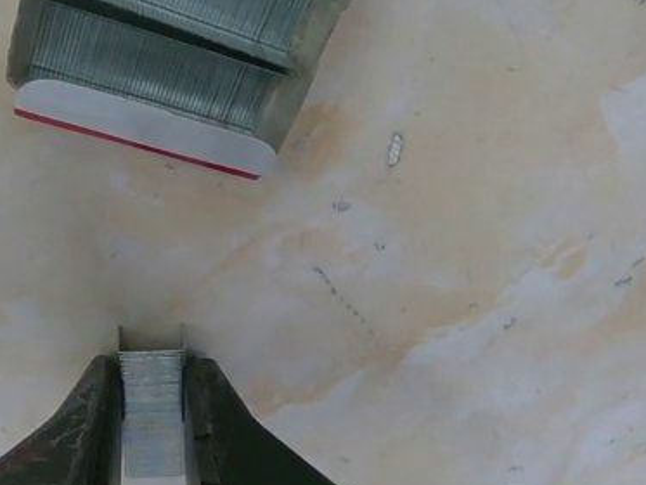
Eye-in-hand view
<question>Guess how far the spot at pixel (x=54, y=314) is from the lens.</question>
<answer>Somewhere near 5.3 in.</answer>
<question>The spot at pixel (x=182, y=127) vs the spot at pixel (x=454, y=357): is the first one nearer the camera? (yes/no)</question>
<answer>Yes</answer>
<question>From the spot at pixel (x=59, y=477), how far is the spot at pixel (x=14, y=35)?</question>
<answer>Approximately 2.3 in.</answer>
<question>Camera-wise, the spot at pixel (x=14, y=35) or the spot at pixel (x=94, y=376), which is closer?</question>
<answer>the spot at pixel (x=14, y=35)</answer>
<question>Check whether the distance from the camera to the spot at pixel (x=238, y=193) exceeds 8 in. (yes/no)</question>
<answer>No</answer>
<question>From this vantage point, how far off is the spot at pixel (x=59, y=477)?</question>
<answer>3.2 in, roughly.</answer>
